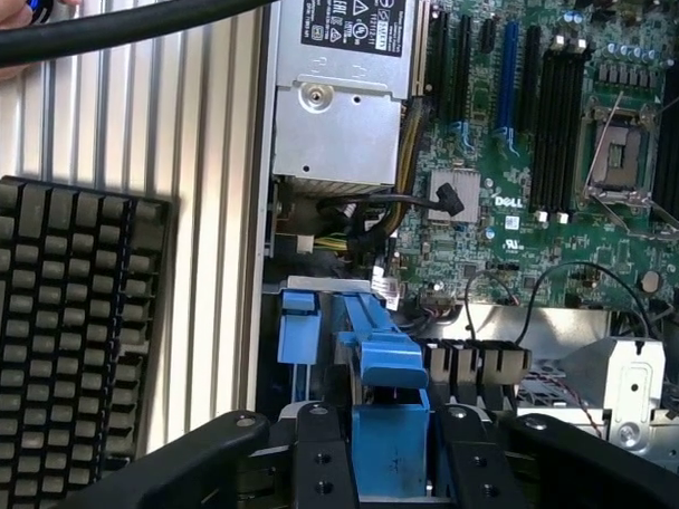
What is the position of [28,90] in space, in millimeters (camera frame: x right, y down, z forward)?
(-250, -132, 353)

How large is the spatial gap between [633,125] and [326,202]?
31.2 centimetres

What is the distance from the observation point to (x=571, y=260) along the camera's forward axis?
406 millimetres

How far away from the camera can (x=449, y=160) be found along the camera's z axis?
0.382 metres

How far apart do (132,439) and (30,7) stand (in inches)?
13.38

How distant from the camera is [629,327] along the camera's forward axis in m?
0.431

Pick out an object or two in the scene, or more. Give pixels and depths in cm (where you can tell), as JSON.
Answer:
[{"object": "thick black cable", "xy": [155, 23]}, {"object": "black keyboard", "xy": [65, 353], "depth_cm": 34.2}]

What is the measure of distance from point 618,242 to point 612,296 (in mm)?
51

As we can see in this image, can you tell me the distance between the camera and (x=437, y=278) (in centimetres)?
39.0

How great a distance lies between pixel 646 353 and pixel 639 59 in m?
0.268

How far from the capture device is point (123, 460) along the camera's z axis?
358mm

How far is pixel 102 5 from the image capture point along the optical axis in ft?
1.164

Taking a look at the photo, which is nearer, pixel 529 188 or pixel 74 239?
pixel 74 239

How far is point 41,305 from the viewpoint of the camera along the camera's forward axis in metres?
0.338

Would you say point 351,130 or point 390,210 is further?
point 390,210

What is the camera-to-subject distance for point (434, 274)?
38.9cm

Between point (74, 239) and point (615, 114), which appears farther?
point (615, 114)

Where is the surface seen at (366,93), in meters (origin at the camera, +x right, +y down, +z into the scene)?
(0.014, -0.081, 0.220)
